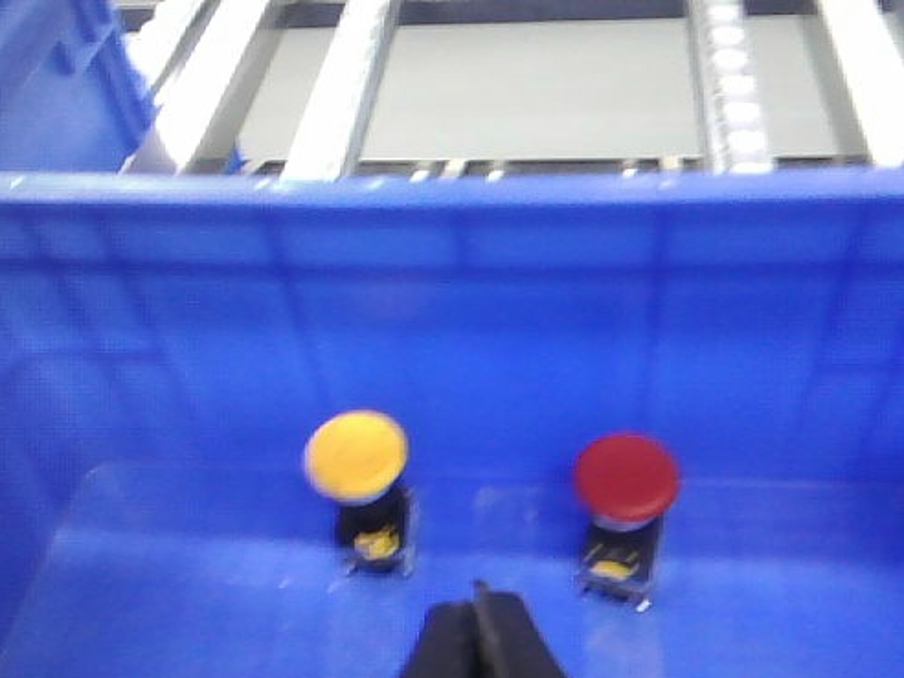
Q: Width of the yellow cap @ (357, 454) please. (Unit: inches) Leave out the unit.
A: 1.5
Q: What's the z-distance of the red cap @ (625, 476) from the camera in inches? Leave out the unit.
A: 13.1
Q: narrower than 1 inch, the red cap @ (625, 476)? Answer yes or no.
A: No
